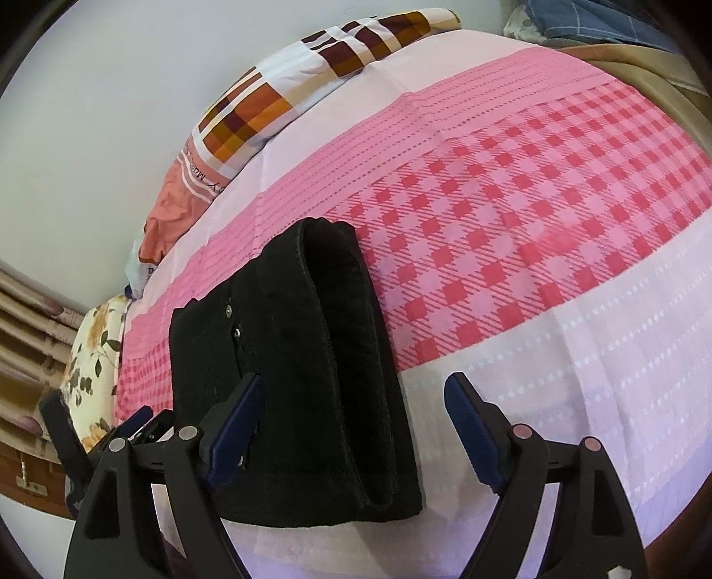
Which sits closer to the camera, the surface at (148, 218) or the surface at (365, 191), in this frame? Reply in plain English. The surface at (365, 191) is the nearer one.
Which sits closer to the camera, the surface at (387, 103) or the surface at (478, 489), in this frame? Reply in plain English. The surface at (478, 489) is the nearer one.
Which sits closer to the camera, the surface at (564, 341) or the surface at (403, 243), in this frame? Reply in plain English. The surface at (564, 341) is the nearer one.
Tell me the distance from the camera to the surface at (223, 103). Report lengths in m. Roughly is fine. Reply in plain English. Roughly 0.40 metres from the viewpoint.
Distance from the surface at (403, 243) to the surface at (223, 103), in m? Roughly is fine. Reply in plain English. They're about 0.52 metres apart.
